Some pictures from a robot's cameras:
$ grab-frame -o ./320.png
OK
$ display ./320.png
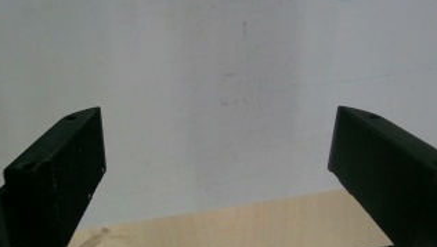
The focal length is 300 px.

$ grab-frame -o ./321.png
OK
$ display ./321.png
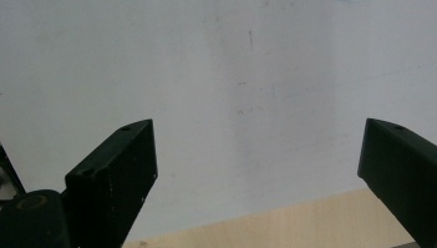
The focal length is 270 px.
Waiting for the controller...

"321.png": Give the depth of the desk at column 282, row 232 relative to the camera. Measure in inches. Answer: 12.9 inches.
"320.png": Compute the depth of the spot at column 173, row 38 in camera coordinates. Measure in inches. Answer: Approximately 9.6 inches.
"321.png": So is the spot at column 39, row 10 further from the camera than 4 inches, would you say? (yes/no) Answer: Yes
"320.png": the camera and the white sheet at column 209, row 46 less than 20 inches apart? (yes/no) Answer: Yes
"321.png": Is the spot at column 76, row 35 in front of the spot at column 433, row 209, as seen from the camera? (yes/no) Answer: No
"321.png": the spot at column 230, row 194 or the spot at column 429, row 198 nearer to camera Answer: The spot at column 429, row 198 is the nearer one.
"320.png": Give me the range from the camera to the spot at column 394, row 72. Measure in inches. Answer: Close to 11.7 inches.
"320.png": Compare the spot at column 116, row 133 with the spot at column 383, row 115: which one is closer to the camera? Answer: The spot at column 116, row 133 sits closer.
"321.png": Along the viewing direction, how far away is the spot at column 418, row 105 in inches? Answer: Around 10.4 inches.
